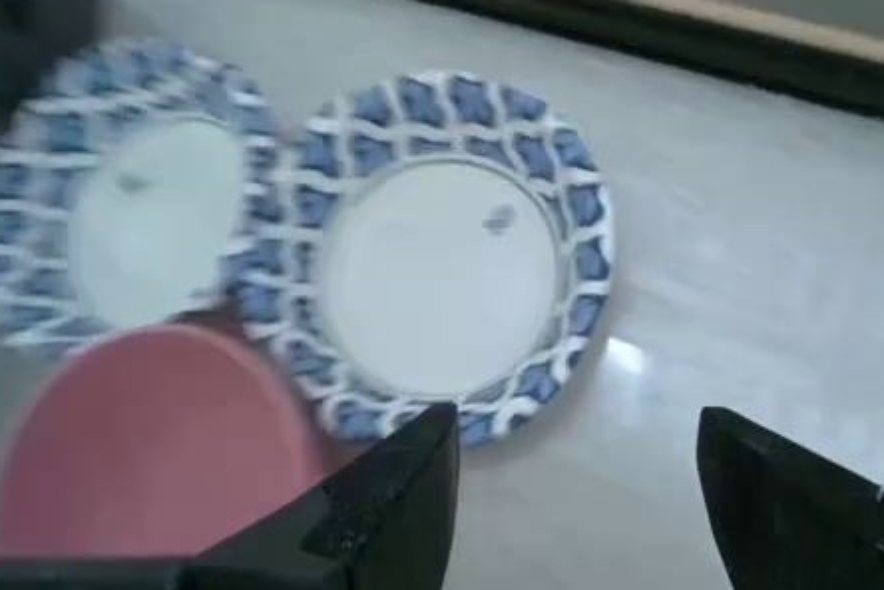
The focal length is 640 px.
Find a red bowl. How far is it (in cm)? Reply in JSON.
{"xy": [170, 447], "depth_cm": 32.7}
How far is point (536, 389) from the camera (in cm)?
31.4
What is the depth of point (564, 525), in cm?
31.9
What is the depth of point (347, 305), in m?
0.367
